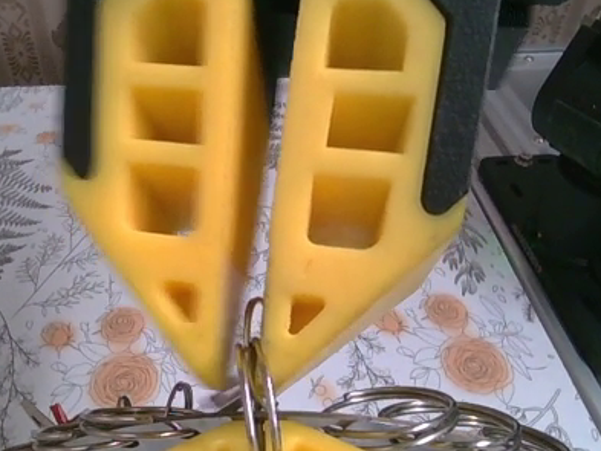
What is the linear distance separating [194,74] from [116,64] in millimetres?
12

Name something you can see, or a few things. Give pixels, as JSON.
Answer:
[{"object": "red tag", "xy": [57, 415]}]

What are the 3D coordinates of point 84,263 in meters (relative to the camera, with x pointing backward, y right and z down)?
(-0.396, -0.147, 0.026)

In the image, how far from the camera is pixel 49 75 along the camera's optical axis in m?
0.62

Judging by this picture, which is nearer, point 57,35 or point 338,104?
point 338,104

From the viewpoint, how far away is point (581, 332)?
368mm

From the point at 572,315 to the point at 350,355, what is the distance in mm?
140

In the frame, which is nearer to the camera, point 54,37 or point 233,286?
point 233,286

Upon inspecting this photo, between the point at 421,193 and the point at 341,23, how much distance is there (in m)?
0.03

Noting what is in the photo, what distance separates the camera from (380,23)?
84mm

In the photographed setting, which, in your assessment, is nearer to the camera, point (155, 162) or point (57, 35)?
point (155, 162)

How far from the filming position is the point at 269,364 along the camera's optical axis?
0.08m

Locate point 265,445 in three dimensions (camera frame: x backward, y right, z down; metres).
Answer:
(-0.079, -0.005, 0.029)

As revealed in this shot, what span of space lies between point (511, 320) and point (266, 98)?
1.016 ft

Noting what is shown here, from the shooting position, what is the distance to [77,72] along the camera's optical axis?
0.08 m

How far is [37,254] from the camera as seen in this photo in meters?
0.40

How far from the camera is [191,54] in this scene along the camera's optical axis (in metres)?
0.09

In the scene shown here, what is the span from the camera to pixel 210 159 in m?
0.08
